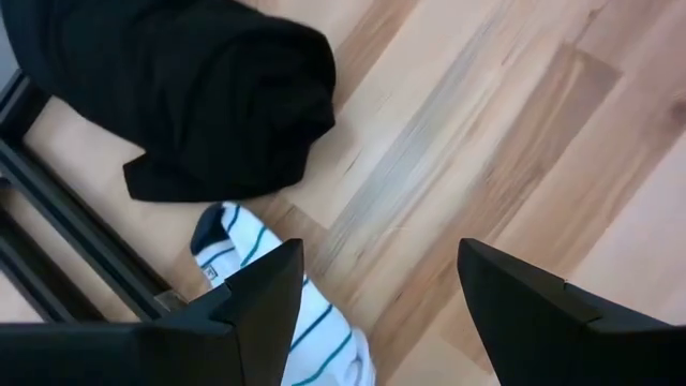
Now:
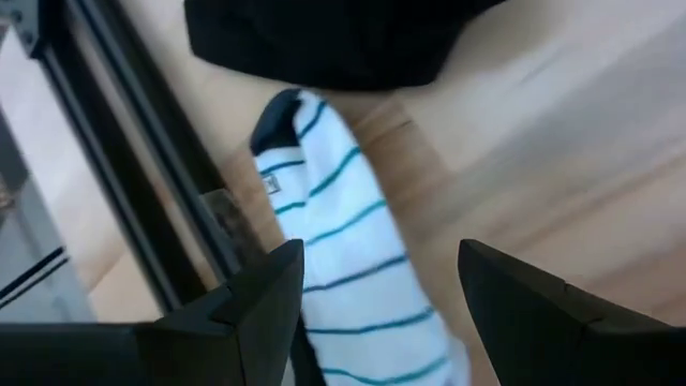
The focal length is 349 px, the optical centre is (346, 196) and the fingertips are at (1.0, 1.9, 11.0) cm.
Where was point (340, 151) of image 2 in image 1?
[255, 232]
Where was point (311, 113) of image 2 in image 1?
[232, 214]
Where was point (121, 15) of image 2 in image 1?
[61, 184]
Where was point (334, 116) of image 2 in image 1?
[247, 212]
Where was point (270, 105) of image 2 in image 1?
[203, 216]
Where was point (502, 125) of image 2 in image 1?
[344, 196]
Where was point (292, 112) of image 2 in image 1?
[219, 216]
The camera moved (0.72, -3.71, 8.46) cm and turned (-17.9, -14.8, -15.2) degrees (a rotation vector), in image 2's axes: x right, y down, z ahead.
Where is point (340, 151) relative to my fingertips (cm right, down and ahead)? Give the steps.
Same point in image 1: (255, 232)
Lens distortion: small
Without the rotation = (255, 232) rotated by (17.9, 14.8, 15.2) degrees = (354, 110)
Parallax in y = 110 - 151 = -41 px
Pixels from centre = 110 - 196 = -86 px
Depth = (focal length · move down - pixels from centre · move ahead) / parallax = (349 · (-3.71) - (-86) · 8.46) / (-41) = (-1294.79 - (-727.56)) / (-41) = -567.23 / (-41) = 13.8 cm
Right of the camera = (x - centre x) · depth / focal length = (340 - 346) · 13.8 / 349 = -0.2 cm
Down from the camera = (y - centre y) · depth / focal length = (151 - 196) · 13.8 / 349 = -1.8 cm
From the fingertips = (right, down, depth) - fingertips = (-0.2, -1.8, 13.8) - (1.0, 1.9, 11.0) = (-1.2, -3.7, 2.8) cm
Is that point where the fingertips would close? no
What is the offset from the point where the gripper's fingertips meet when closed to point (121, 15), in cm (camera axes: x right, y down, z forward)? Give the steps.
Same point in image 1: (61, 184)
Lens distortion: small
Without the rotation = (61, 184) rotated by (17.9, 14.8, 15.2) degrees = (195, 21)
Parallax in x = 195 - 121 = 74 px
Pixels from centre = 195 - 346 = -151 px
Depth = (focal length · move right - pixels from centre · move ahead) / parallax = (349 · 0.72 - (-151) · 8.46) / 74 = (251.28 - (-1277.46)) / 74 = 1528.74 / 74 = 20.7 cm
Right of the camera ≈ -13.5 cm
Down from the camera ≈ -10.9 cm
From the fingertips = (right, down, depth) - fingertips = (-13.5, -10.9, 20.7) - (1.0, 1.9, 11.0) = (-14.5, -12.8, 9.7) cm
Is that point where the fingertips would close? no
